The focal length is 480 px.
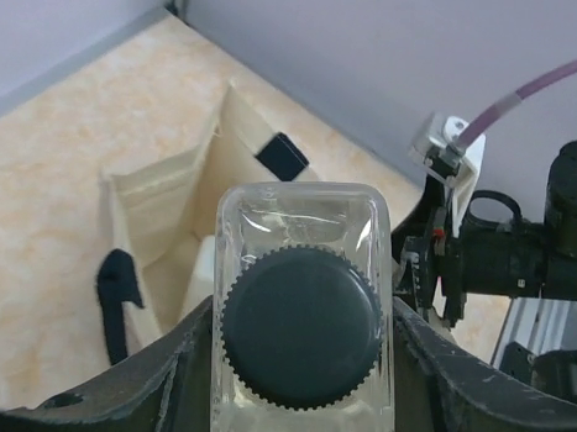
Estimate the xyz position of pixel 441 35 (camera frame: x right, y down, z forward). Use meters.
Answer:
(0.209, -0.246, 0.665)

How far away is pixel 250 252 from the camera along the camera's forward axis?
0.451 feet

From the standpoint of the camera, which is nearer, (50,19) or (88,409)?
(88,409)

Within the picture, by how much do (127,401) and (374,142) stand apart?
0.783 metres

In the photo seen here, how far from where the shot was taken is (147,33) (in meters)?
0.770

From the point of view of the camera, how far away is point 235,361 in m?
0.113

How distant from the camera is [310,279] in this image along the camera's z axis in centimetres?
11.9

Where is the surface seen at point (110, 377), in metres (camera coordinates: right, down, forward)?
(-0.033, 0.030, 0.087)

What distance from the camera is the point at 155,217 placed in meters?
0.420

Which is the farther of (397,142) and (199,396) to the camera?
(397,142)

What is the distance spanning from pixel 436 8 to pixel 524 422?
0.684m

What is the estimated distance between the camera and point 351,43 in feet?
2.439

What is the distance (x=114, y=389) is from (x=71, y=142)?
0.610 metres

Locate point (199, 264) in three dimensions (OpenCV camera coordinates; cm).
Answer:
(-7.5, 4.2, 41.0)

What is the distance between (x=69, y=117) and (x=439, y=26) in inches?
19.88

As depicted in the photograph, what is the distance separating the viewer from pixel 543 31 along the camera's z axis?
1.957 feet

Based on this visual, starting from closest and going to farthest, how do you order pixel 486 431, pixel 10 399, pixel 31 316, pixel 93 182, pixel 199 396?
pixel 486 431
pixel 199 396
pixel 10 399
pixel 31 316
pixel 93 182

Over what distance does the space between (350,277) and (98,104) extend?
0.634m

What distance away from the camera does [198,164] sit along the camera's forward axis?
384 mm

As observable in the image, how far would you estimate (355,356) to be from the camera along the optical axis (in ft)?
0.370

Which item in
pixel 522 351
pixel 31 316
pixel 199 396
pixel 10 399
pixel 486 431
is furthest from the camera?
pixel 522 351

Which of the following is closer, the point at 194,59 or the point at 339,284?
the point at 339,284

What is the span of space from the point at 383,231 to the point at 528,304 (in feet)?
2.239
